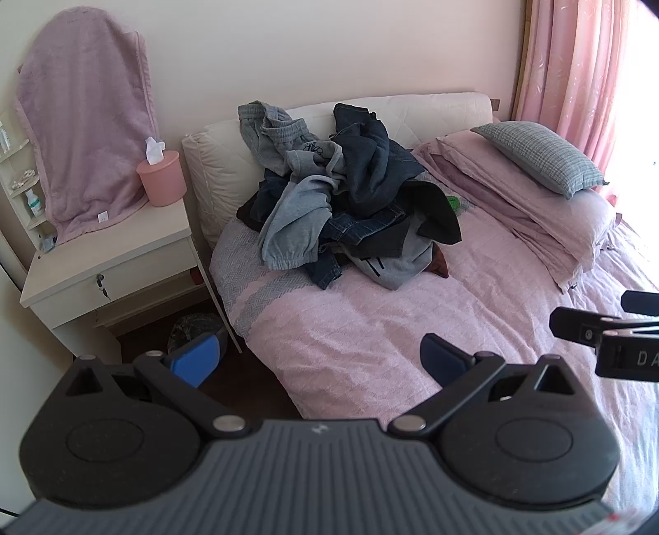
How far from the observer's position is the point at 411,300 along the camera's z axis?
70.3cm

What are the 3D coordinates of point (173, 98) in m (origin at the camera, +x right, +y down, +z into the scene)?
(-0.488, -0.557, 0.801)

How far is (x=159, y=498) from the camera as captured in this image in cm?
3.6

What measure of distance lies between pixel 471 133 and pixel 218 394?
1.426 meters

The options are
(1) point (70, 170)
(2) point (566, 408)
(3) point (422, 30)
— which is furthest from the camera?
(3) point (422, 30)

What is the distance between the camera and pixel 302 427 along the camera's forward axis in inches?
2.40

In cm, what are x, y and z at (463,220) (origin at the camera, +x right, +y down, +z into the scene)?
(46.7, -16.4, 93.5)

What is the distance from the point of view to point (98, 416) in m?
0.053

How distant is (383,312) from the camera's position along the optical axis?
0.685 meters

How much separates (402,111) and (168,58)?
0.935m

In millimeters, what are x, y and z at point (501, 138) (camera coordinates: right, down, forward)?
(616, -452, 860)

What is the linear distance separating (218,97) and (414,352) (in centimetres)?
97.7

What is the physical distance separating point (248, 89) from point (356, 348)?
915 millimetres

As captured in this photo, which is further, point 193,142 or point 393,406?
point 193,142

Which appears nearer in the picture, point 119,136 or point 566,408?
point 566,408

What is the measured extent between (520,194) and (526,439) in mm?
1035

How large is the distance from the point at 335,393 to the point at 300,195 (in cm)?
45.5

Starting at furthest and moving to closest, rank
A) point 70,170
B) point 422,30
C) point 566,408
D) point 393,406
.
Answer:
point 422,30, point 70,170, point 393,406, point 566,408

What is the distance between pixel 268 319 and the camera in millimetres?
703

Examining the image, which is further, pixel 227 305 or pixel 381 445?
pixel 227 305

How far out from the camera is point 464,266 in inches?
31.83

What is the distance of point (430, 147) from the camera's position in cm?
112.6

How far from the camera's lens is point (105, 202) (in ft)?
2.563
